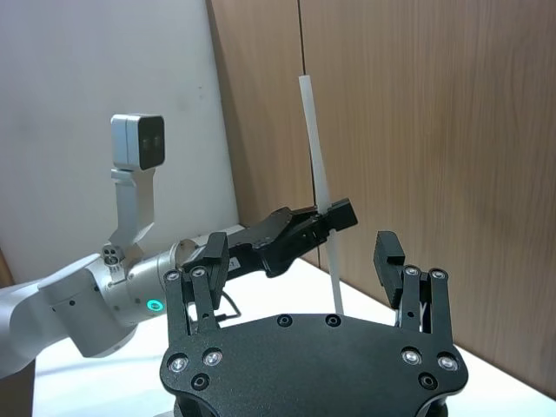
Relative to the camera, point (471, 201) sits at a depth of 39.1 cm.
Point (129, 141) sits 25.3 cm from the camera.
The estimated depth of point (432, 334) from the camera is 12.6 cm.
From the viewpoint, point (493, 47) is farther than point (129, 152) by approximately 7.6 cm.
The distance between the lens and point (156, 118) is 28.1 cm.
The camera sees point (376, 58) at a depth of 44.8 cm.
